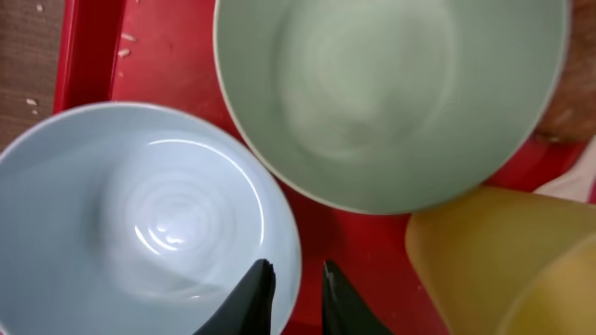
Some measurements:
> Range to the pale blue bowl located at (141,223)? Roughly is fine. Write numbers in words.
One hundred fifty-seven millimetres.
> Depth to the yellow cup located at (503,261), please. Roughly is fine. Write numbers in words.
Ninety millimetres.
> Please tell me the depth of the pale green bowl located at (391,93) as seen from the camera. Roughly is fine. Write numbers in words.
One hundred fifty-two millimetres.
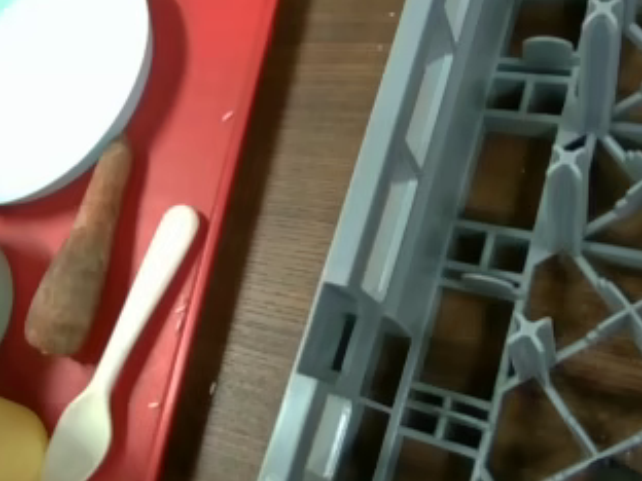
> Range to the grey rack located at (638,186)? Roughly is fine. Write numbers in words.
Two hundred fifty-six millimetres.
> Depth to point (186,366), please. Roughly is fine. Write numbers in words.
Three hundred sixteen millimetres.
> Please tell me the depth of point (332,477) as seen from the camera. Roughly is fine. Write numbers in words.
Two hundred twenty-seven millimetres.
